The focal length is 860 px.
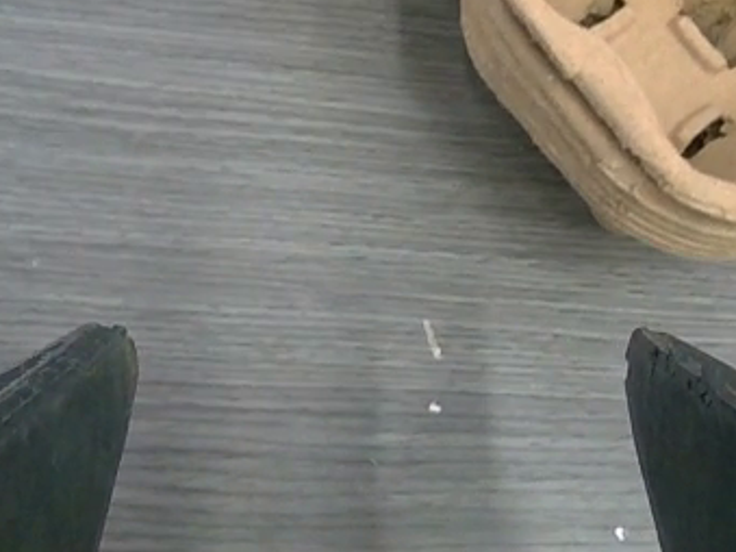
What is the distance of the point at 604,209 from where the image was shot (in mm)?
190

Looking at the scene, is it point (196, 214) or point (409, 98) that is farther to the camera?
point (409, 98)

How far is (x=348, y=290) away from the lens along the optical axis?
0.22m

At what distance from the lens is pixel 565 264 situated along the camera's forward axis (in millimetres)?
232

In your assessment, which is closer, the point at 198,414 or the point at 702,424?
the point at 702,424

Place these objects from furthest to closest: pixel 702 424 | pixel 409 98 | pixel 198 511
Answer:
pixel 409 98, pixel 198 511, pixel 702 424

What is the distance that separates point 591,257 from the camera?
234 millimetres

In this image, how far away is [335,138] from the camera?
0.766 ft

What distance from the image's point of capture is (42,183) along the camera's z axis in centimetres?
21.6

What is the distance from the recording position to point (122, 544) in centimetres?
19.2

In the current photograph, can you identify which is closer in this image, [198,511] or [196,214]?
[198,511]

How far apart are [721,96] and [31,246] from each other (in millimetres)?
187

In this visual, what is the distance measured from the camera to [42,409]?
0.11m

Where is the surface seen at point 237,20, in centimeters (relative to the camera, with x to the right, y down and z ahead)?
(-3.7, -7.2, 24.1)

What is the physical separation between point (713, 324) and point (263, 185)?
0.424ft

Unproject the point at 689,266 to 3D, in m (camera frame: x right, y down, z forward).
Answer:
(0.091, -0.003, 0.238)

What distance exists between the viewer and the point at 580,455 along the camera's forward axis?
216 millimetres

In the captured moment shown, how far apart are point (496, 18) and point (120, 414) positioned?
0.377 feet

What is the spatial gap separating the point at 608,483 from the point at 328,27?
0.15 meters

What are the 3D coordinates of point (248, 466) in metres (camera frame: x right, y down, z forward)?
(-0.028, 0.044, 0.202)

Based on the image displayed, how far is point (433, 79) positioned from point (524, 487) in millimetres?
116

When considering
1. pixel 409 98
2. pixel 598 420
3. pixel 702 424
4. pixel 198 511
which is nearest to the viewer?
pixel 702 424

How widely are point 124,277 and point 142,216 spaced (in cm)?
1.7
